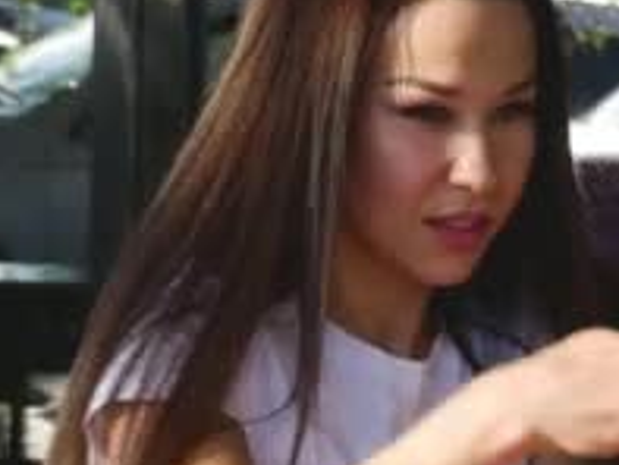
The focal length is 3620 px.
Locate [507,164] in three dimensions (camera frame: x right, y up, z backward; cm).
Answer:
(15, 5, -267)

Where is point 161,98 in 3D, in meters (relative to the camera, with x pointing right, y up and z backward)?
(-0.20, 0.18, -4.92)

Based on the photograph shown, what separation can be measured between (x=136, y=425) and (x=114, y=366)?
0.17 ft

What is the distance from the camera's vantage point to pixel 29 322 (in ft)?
16.7

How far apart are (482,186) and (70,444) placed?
355 millimetres

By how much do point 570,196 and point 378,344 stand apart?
0.65 ft

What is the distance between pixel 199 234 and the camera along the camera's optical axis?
8.64ft

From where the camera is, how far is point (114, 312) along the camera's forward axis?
2575 mm

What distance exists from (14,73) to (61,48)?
88 millimetres

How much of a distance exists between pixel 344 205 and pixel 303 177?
0.16ft

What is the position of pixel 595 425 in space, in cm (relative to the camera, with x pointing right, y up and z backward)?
(17, -11, -212)

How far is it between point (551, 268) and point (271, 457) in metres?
0.34

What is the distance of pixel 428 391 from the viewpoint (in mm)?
2742

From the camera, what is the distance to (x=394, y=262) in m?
2.71

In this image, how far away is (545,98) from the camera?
9.09 feet

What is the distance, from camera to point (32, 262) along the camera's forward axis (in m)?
5.06

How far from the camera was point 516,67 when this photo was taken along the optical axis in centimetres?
271

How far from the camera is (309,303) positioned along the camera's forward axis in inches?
104
